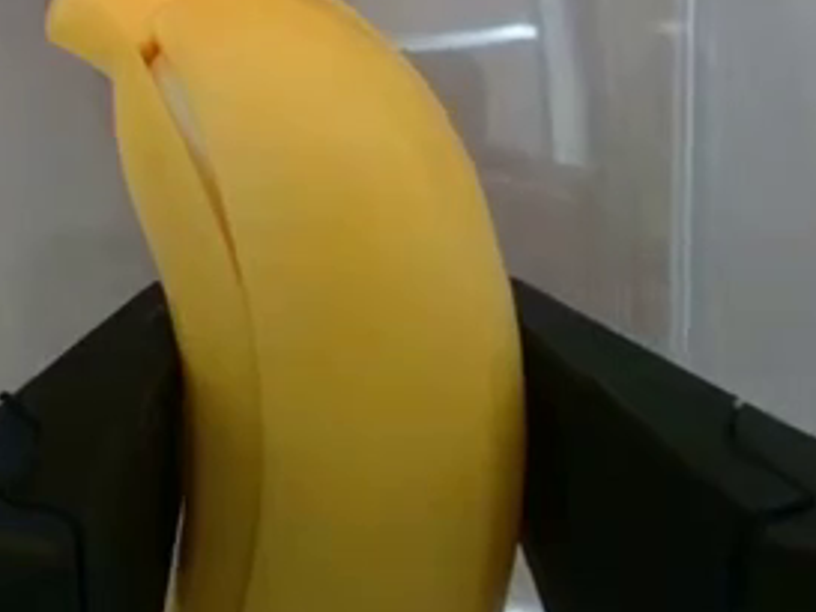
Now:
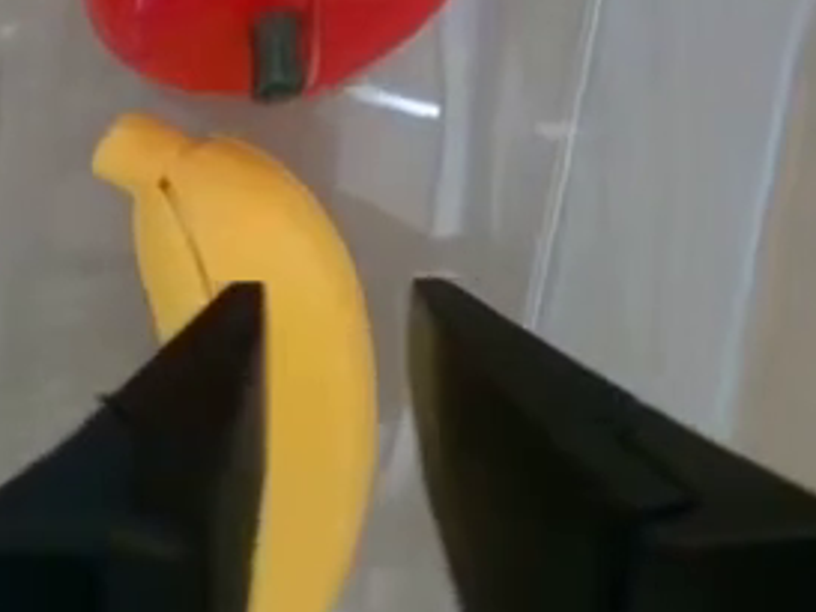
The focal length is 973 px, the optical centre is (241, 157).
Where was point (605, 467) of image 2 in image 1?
on the gripper
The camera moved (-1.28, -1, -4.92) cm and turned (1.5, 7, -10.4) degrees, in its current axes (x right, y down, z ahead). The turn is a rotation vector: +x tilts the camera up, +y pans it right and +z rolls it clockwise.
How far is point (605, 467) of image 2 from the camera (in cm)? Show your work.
In image 1: it moves with the camera, so can't triangulate
Estimated depth ≈ 6.3 cm
